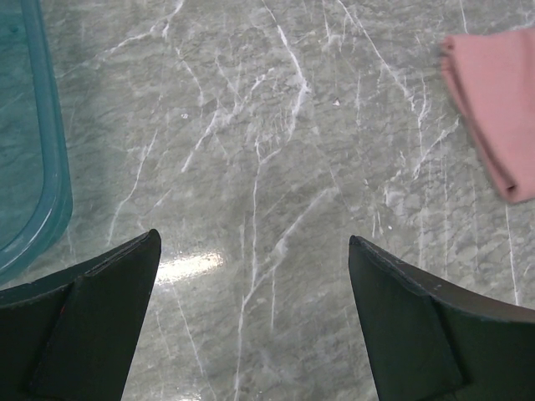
How big is the sideways gap from the hand to the fabric at [487, 70], and which way, in cm? Tell me briefly.
=> 28.0 centimetres to the right.
Depth of the fabric at [487, 70] from the viewer, in cm? Answer in a sentence.
=> It's about 40.7 centimetres away.
